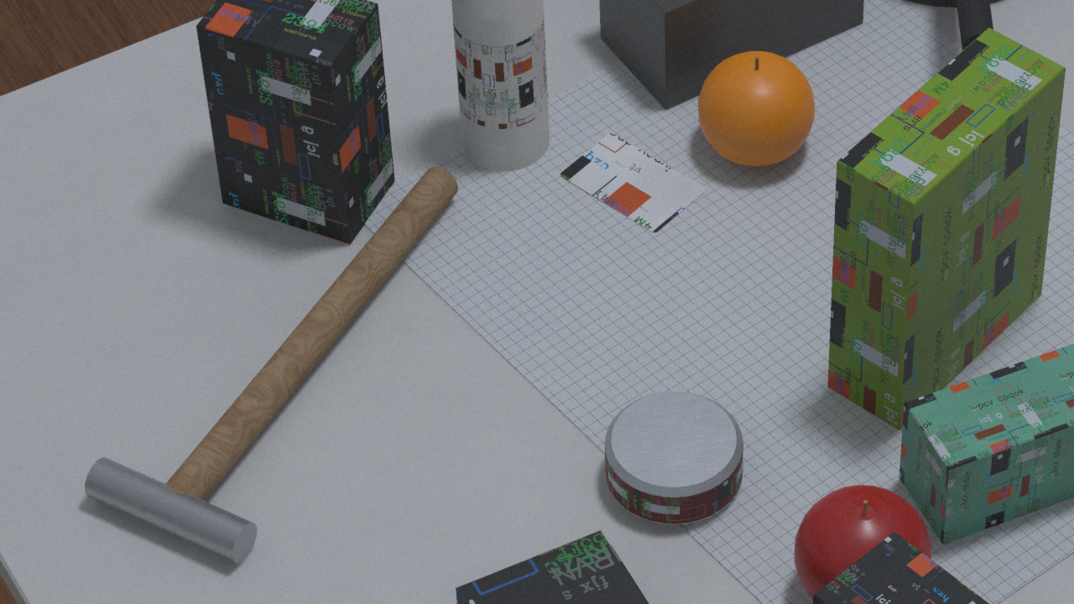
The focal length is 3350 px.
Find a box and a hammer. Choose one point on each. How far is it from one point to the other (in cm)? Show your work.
Box: pixel (299, 110), depth: about 215.4 cm
Hammer: pixel (268, 392), depth: about 210.9 cm
Difference in the image plane: about 18.1 cm
Depth difference = 215.4 - 210.9 = 4.5 cm
Straight-line distance = sqrt(difference in the image plane^2 + depth difference^2) = sqrt(18.1^2 + 4.5^2) = 18.7 cm
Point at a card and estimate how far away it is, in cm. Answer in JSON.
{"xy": [633, 183], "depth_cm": 225.7}
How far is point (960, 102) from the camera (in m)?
2.008
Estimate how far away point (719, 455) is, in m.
2.045
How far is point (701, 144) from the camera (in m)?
2.281
